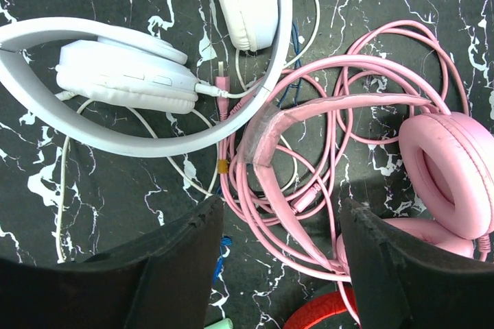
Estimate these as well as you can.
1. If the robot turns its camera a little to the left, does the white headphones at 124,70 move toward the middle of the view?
yes
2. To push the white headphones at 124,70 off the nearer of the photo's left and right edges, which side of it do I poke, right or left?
right
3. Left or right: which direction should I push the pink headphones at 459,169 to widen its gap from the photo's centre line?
right
